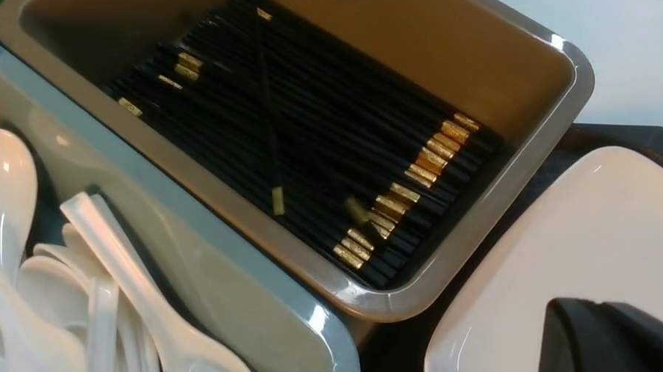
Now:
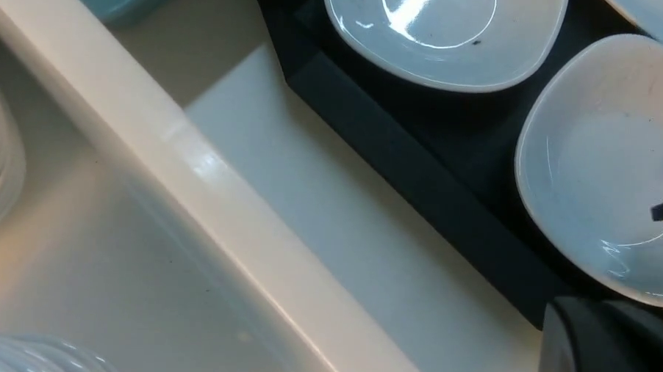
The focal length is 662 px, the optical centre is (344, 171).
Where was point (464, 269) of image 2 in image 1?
out of view
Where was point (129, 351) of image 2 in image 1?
out of view
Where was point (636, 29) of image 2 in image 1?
out of view
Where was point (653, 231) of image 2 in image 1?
out of view
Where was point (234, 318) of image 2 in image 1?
out of view
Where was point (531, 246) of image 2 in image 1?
out of view
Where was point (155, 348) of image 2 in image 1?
out of view
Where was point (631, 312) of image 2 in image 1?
on the gripper
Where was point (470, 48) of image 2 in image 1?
out of view
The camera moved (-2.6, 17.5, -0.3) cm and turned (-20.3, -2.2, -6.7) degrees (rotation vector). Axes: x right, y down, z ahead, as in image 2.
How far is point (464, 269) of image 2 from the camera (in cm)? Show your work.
In image 1: out of view, so can't triangulate
Estimated depth ~ 34.2 cm
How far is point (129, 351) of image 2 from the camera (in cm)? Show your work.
In image 1: out of view, so can't triangulate
Estimated depth ~ 31.5 cm
